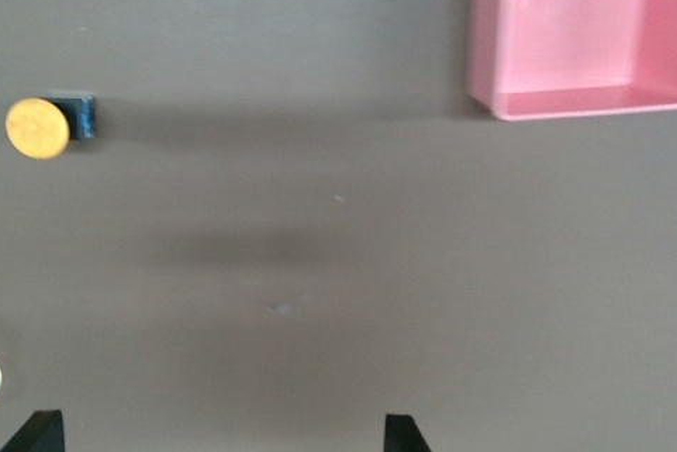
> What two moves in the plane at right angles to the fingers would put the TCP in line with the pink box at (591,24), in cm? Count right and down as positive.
+26.5, -18.8
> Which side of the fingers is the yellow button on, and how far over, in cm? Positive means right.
-13.5
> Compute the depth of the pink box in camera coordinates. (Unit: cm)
41.6
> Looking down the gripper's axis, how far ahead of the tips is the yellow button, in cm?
20.5
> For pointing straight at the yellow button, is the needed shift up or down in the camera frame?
up
